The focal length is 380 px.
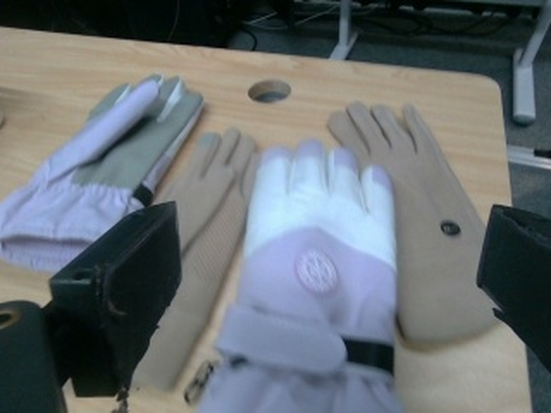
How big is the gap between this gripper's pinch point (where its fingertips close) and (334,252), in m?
0.130

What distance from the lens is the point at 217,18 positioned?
5.800 ft

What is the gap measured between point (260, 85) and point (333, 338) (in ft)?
1.094

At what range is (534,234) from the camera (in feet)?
0.241

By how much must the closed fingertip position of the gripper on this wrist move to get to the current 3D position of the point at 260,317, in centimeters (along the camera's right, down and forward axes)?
(-2.2, 5.4, 9.4)

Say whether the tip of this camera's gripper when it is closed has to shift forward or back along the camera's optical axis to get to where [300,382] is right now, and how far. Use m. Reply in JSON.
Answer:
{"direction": "forward", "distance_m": 0.076}

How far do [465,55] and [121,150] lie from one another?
1.721 m

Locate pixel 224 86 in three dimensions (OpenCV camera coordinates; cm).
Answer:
(-6.0, -14.2, 44.7)

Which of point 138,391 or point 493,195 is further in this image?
point 493,195

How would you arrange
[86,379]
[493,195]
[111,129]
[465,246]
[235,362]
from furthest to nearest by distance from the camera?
[111,129] → [493,195] → [465,246] → [235,362] → [86,379]

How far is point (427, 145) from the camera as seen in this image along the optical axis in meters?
0.319

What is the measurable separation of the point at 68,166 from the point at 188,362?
7.67 inches

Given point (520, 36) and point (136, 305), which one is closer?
point (136, 305)

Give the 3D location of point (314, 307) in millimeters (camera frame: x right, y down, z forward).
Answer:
(22, 57, 213)

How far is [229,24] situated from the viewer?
6.075 feet

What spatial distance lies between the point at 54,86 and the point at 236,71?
0.229m

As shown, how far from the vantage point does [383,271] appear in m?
0.232

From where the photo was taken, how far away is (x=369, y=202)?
26.7 centimetres

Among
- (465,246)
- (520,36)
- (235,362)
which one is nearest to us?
(235,362)

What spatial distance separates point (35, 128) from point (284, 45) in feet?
5.039

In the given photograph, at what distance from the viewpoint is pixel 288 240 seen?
0.784 feet

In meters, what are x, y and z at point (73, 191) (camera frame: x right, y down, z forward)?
(-0.160, -0.012, 0.303)

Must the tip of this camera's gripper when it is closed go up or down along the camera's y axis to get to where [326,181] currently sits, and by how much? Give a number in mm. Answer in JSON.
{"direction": "up", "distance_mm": 25}

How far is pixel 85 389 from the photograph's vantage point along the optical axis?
0.223 ft

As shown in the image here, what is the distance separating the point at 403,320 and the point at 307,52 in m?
1.669

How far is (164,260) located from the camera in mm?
84

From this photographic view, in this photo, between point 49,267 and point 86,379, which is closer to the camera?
point 86,379
